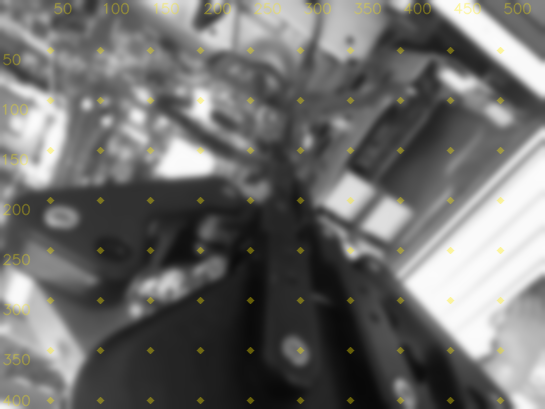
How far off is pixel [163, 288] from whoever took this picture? It's about 15.4in away.
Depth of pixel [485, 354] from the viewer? Roughly 24.3in from the viewpoint.
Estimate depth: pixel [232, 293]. Maybe 3.2in.
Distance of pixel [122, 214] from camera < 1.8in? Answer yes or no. no
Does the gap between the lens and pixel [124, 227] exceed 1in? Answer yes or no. yes
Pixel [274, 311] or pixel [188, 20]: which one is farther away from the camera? Pixel [188, 20] is more distant.
